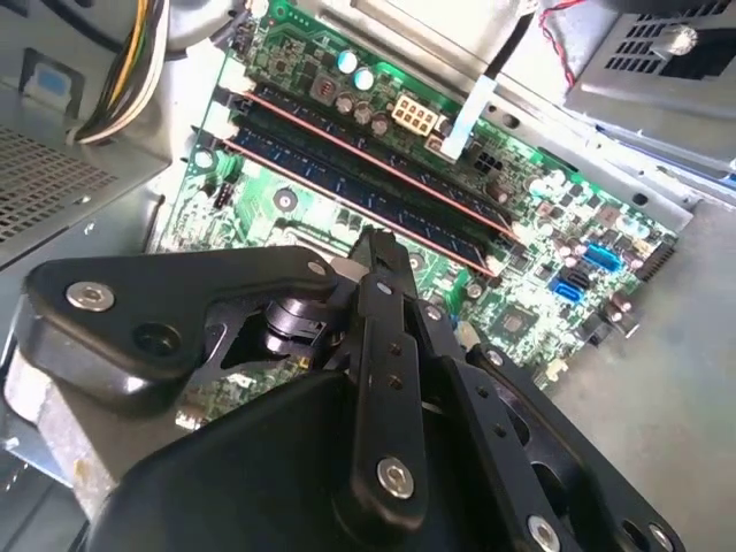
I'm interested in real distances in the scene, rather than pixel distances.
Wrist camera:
range the spot at x=598, y=231 to the spot at x=121, y=40 ... 0.25 meters
depth of the spot at x=598, y=231 ... 0.24 meters
range the spot at x=381, y=148 to the spot at x=375, y=316 ... 0.12 meters
larger camera distance the spot at x=381, y=148 or the spot at x=337, y=290 ... The spot at x=381, y=148
